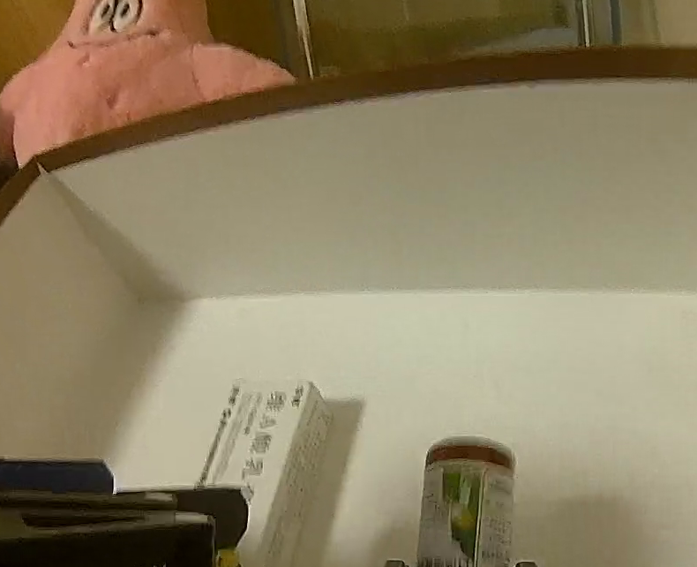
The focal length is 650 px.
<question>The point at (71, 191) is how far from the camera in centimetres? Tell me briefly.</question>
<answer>Somewhere near 32.4 centimeters.</answer>
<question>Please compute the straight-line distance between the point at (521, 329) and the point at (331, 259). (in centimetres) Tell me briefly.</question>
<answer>Looks like 9.4 centimeters.</answer>
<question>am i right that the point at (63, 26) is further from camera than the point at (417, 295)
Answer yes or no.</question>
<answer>yes</answer>
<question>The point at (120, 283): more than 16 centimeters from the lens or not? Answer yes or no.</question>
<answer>yes</answer>
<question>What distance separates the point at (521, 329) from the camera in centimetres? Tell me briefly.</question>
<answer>Roughly 27.3 centimeters from the viewpoint.</answer>
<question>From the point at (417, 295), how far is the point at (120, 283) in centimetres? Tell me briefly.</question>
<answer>Around 17.6 centimeters, point to point.</answer>
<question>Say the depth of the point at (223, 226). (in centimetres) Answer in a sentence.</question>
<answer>I'd estimate 31.4 centimeters.</answer>
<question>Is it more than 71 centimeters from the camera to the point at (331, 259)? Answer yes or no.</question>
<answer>no</answer>
